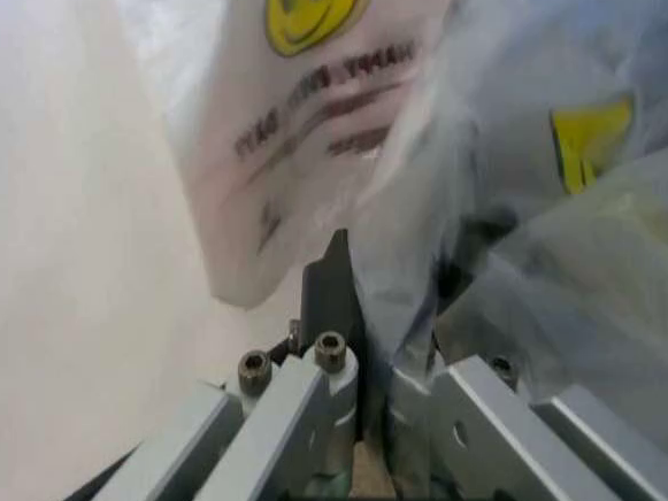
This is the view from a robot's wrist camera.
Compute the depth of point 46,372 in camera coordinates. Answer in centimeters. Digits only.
35.7

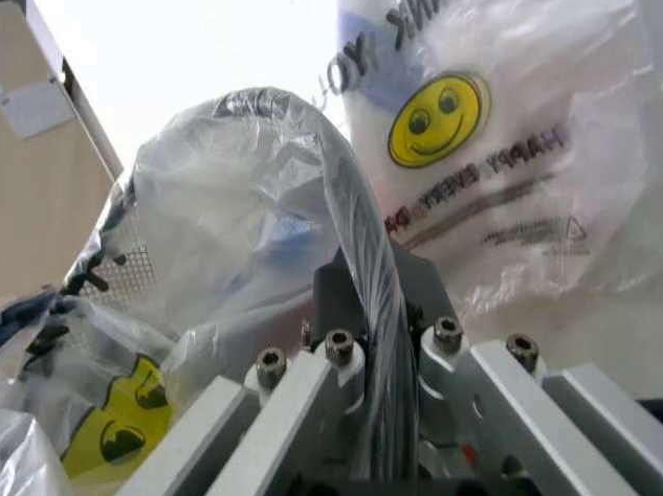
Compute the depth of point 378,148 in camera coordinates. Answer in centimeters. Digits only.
38.2

